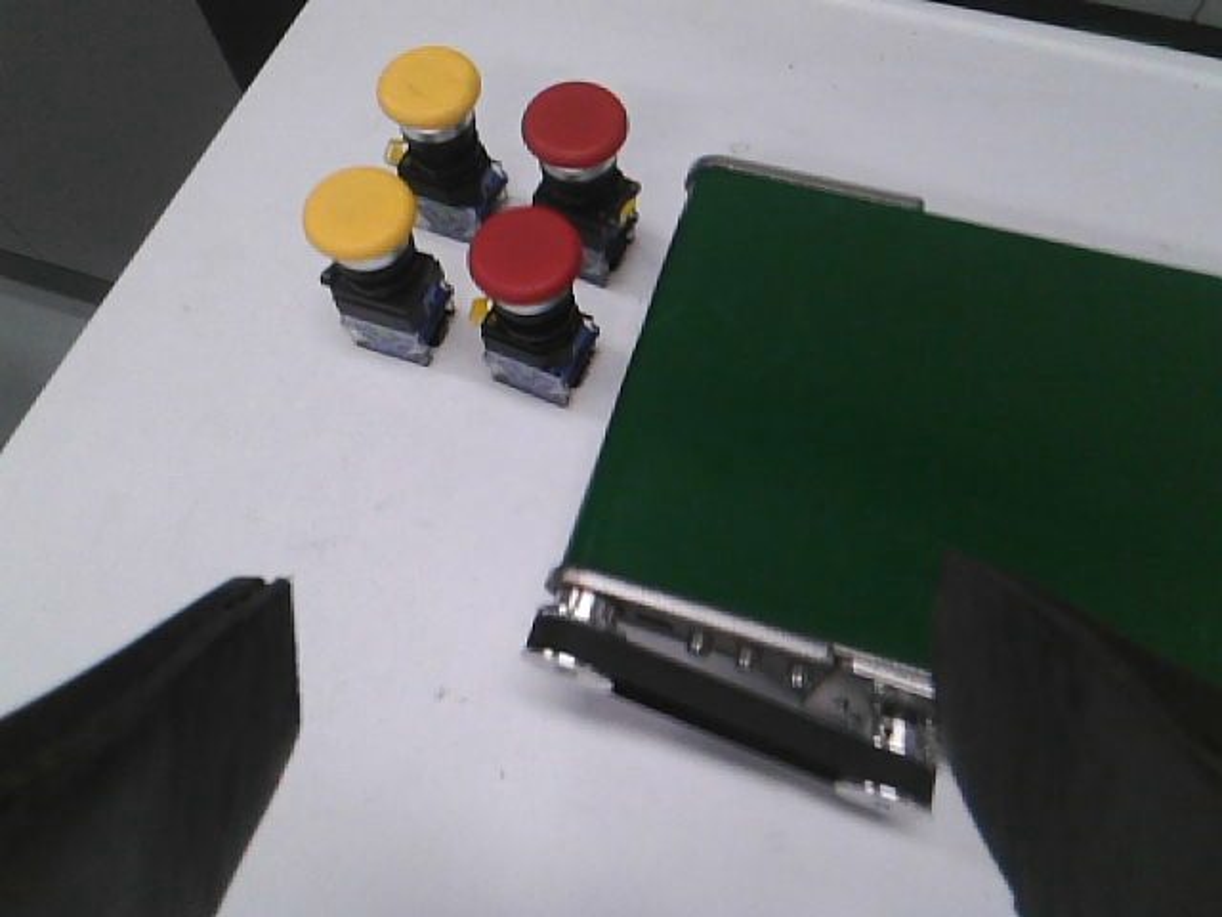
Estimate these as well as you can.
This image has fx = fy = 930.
Check whether the red button at 575,125 measures more than 0.96 inches from side to side.
Yes
Judging by the image, how wide do you think the yellow button at 358,218 is, in inches?
1.5
Depth to the red button at 575,125, please. Measure in inches.
13.1
